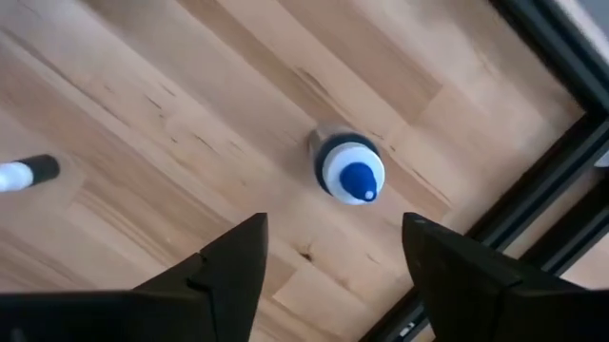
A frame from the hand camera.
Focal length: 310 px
If I'm looking through this camera, how far away is pixel (311, 25)? Use mm. Roughly is fine. Digits only. -> 209
depth of the black frame rail at (561, 142)
Use mm. Roughly is fine. Digits only. -> 230
Give the depth of the blue-tipped bottle at (349, 169) relative to the camera. Use mm. Roughly is fine. Digits only. -> 134
